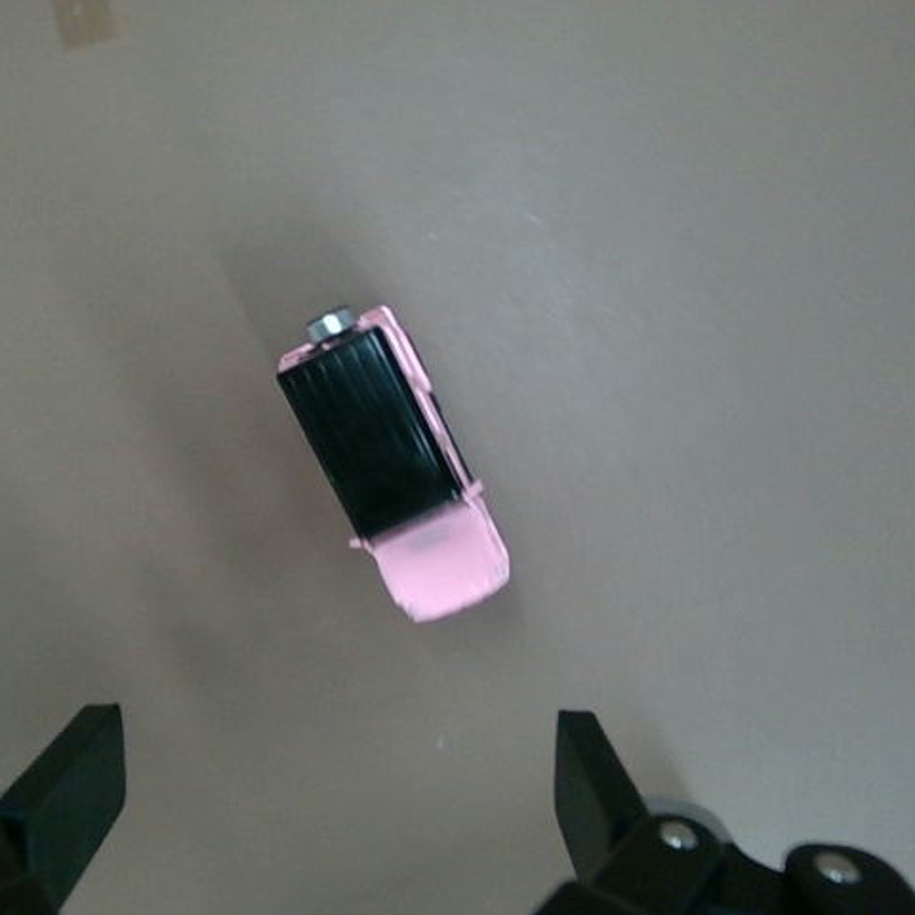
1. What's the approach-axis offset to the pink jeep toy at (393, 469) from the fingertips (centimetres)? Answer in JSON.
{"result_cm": 10.3}
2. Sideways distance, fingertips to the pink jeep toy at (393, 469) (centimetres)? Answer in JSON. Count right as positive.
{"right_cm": 1.1}
